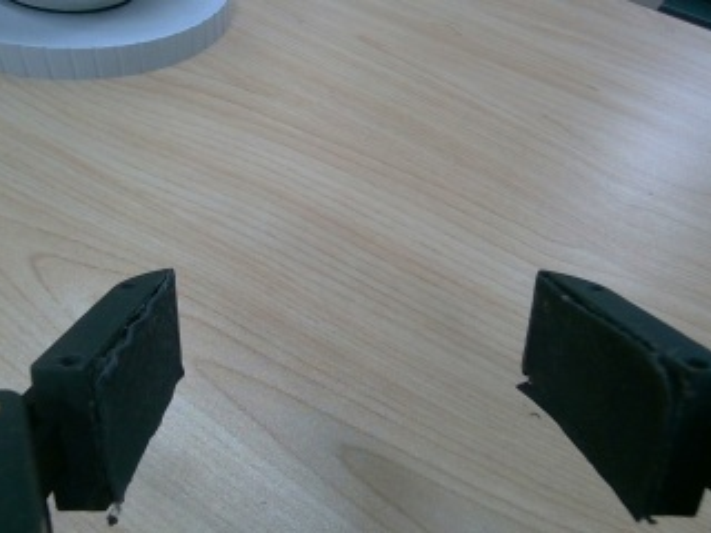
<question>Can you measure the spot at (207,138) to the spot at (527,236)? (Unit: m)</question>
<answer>0.144 m</answer>
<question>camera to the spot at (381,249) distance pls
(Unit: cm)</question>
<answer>18.8 cm</answer>
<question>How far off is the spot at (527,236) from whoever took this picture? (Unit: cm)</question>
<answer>21.2 cm</answer>
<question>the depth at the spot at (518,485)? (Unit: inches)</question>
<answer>5.6 in</answer>
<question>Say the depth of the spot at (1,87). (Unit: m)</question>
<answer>0.196 m</answer>
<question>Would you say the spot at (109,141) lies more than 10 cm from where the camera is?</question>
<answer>yes</answer>
